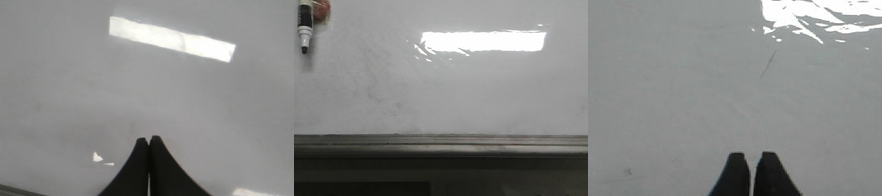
<question>tool tip to the short thin dark stroke located at [768, 62], distance please</question>
<answer>10.4 centimeters</answer>
